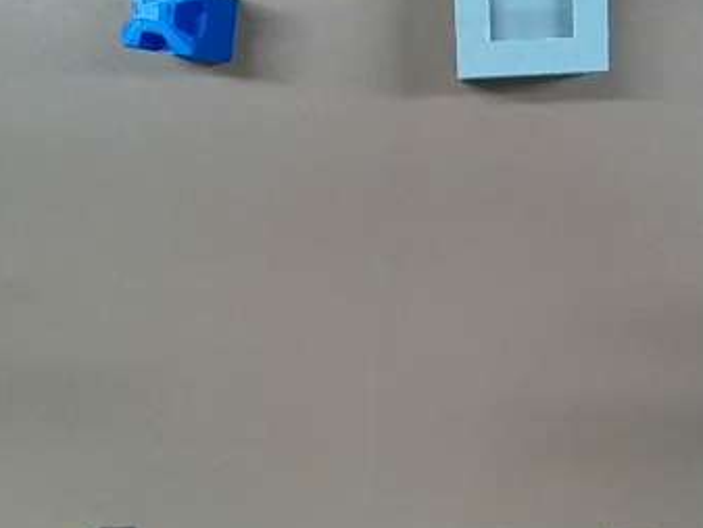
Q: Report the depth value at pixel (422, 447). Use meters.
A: Roughly 0.607 meters.
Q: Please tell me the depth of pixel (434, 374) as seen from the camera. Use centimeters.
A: Roughly 59.4 centimeters.
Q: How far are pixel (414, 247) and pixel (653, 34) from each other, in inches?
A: It comes to 8.8 inches.
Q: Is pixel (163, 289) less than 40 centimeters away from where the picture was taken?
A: No.
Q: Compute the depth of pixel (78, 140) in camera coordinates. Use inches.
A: Approximately 23.3 inches.
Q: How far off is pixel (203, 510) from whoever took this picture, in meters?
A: That's 0.637 meters.
